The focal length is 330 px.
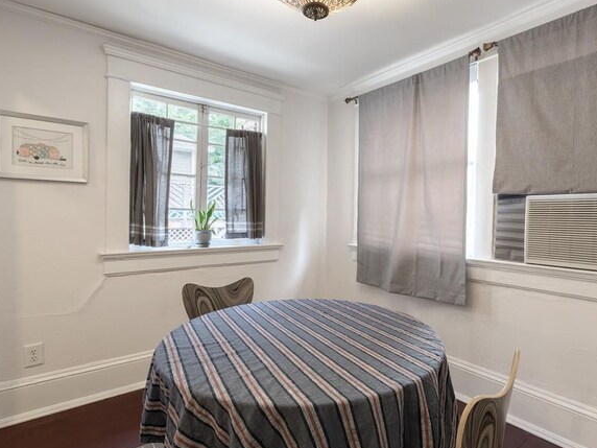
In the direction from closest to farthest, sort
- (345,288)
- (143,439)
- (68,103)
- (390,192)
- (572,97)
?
(143,439) → (572,97) → (68,103) → (390,192) → (345,288)

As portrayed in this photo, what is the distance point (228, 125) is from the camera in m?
2.84

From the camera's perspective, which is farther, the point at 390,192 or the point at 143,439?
the point at 390,192

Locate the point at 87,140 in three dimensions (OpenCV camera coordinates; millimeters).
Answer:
(-1367, -541, 2131)

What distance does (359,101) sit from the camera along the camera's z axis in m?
2.94

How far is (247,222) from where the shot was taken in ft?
9.48

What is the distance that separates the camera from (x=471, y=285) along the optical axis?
2.24 metres

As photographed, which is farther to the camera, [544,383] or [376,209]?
[376,209]

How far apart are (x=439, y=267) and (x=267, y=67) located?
6.68 feet

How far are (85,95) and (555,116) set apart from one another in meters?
2.80

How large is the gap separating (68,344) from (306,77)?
2.68 meters

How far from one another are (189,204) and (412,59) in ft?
6.77

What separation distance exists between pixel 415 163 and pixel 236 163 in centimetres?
145

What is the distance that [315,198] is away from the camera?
3.36m

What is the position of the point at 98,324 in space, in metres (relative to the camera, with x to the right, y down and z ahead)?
(-1.34, 0.67, 2.22)

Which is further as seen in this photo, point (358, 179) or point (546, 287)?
point (358, 179)

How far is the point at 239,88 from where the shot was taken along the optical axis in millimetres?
2771

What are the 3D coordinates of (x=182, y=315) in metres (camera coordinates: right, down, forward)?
(-0.90, 0.71, 2.57)

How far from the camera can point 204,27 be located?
6.94 feet

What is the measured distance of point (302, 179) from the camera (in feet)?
10.6

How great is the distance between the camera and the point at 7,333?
1.93 m

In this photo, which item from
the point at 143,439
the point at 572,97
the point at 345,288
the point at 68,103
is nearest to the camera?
the point at 143,439

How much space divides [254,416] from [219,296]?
1.20m
